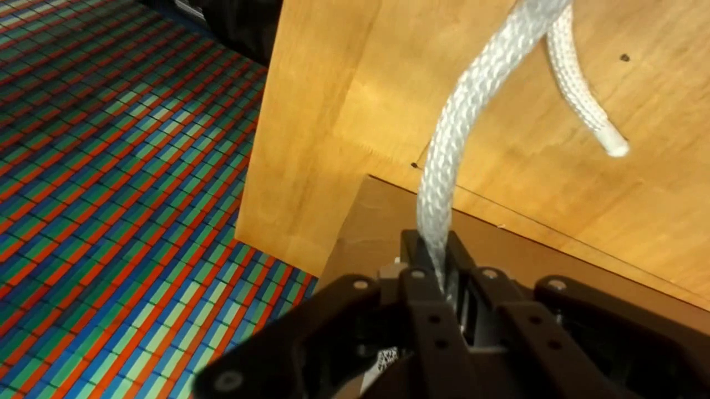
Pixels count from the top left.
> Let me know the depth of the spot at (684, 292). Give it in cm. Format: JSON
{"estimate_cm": 35.9}
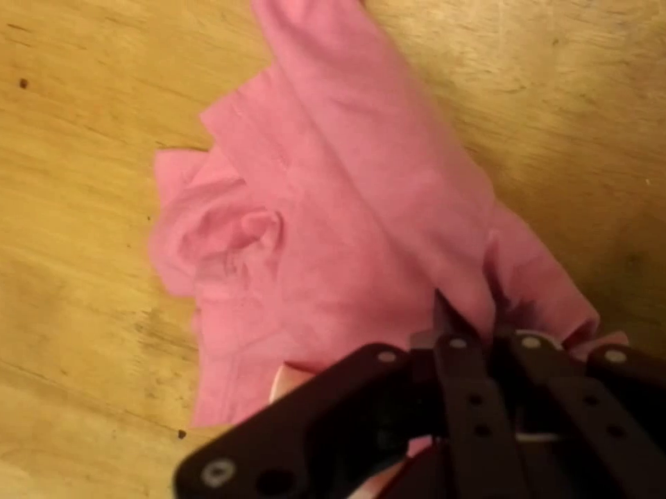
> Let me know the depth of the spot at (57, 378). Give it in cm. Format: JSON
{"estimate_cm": 31.0}
